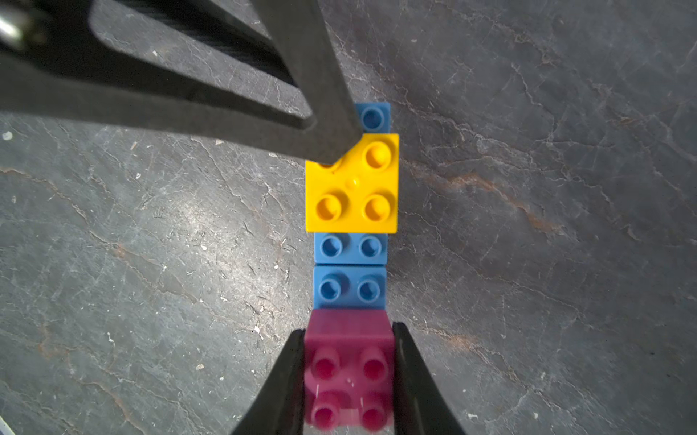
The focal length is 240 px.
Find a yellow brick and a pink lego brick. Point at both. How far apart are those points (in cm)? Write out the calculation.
Yellow brick: pixel (349, 189), depth ≈ 8.6 cm
Pink lego brick: pixel (349, 337), depth ≈ 8.7 cm
Difference across the image ≈ 4.9 cm
Depth difference = 8.7 - 8.6 = 0.1 cm
Distance = √(difference across the image² + depth difference²) = √(4.9² + 0.1²) = 4.9 cm
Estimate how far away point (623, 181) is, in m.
0.173
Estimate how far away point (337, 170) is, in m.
0.085
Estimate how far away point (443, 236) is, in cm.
18.0
